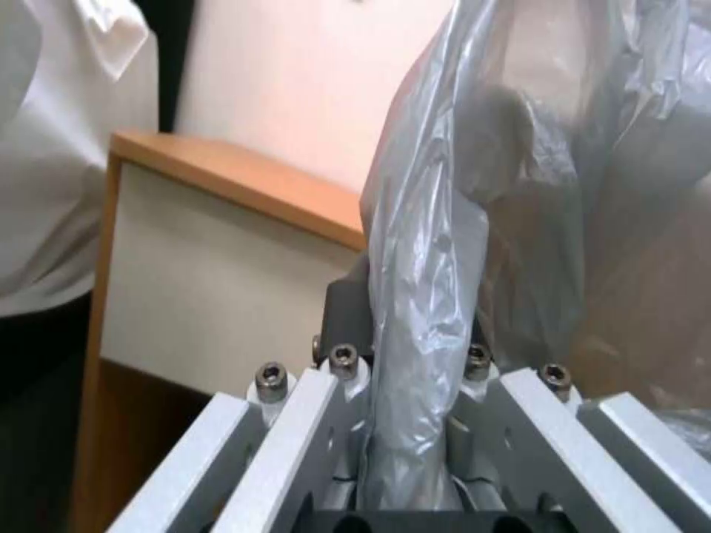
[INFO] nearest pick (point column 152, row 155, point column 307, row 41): Point column 152, row 155
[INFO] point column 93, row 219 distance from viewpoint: 39.8 centimetres
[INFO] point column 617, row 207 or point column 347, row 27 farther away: Point column 347, row 27
